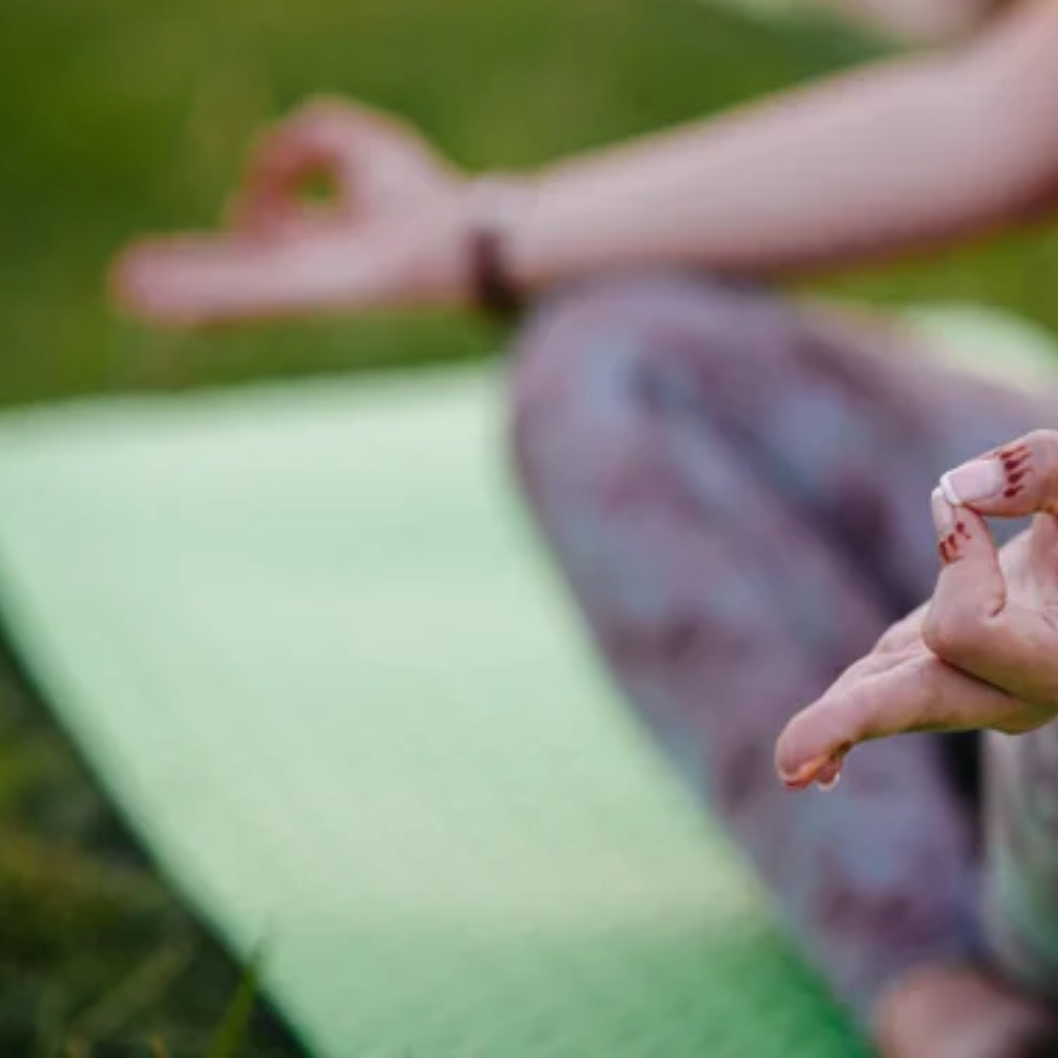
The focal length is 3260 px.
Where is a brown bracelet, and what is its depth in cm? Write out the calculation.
Location: (492, 248)
Endpoints: (486, 178), (500, 318)
Size in pixels = sqrt((500 - 486)^2 + (318 - 178)^2) = 141 px
Real size: about 7.2 cm
Distance from the camera = focal length * real size / size in pixels = 3260 * 7.2 / 141 = 166.5 cm
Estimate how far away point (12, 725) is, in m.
1.836
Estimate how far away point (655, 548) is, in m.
1.462
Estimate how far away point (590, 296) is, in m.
1.586
